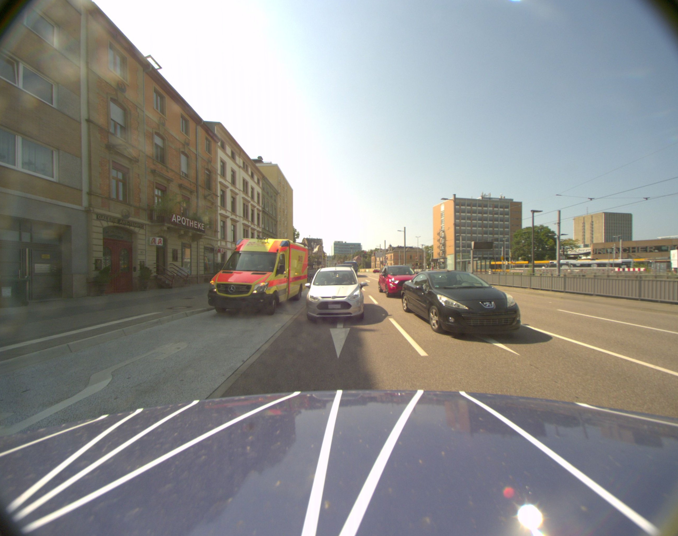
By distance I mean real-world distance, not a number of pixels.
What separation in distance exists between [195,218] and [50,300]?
1099 cm

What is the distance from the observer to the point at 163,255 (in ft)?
59.2

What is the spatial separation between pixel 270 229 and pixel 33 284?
34191 millimetres

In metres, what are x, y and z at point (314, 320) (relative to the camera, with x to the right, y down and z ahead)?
(-0.67, 1.43, 6.53)

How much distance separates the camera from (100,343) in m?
4.71

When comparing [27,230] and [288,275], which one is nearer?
[288,275]

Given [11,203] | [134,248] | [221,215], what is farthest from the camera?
[221,215]

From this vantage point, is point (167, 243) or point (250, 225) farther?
point (250, 225)

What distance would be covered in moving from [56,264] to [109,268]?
7.53ft

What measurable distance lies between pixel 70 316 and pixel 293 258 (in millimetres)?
7394

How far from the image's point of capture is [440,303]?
207 inches

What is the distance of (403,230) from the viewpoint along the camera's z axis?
44.0 meters

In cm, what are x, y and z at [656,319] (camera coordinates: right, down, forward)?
(985, 161, 737)

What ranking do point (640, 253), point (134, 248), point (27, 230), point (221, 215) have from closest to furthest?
point (27, 230), point (134, 248), point (221, 215), point (640, 253)

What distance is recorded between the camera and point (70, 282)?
11.8 metres

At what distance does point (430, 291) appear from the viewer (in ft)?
22.1

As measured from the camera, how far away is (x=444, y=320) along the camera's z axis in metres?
4.98

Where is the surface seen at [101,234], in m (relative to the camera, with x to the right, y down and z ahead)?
(-13.01, -1.83, 13.15)

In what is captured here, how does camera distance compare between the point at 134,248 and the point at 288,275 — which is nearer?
the point at 288,275

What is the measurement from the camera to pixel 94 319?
23.7ft

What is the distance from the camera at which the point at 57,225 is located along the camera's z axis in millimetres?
11264

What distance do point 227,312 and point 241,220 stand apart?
27074mm

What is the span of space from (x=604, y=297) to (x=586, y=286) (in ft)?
2.87
